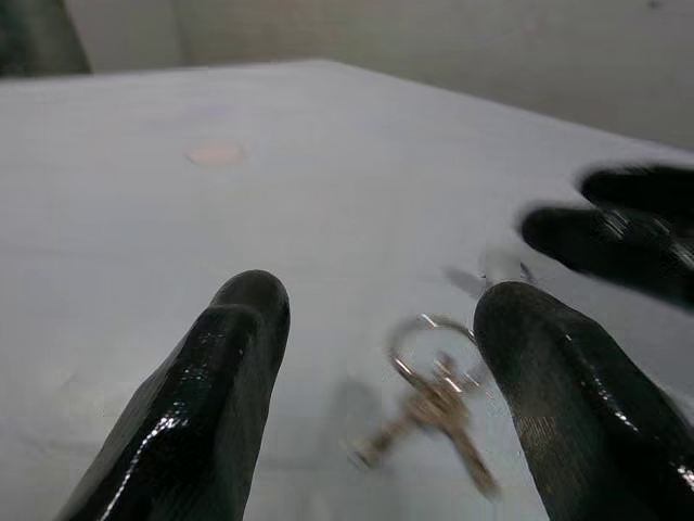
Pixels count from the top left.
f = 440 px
Input: pixel [145, 149] further than 90 centimeters from cam
Output: No
Input: Compute the depth of the keys near [439, 403] in camera coordinates. Roughly is fine.
Output: Looking through the camera, the keys near [439, 403] is about 17 centimeters away.
Input: In this picture, how far from the camera is pixel [607, 239]? Roughly is fine.
Output: From the lens, pixel [607, 239] is about 16 centimeters away.
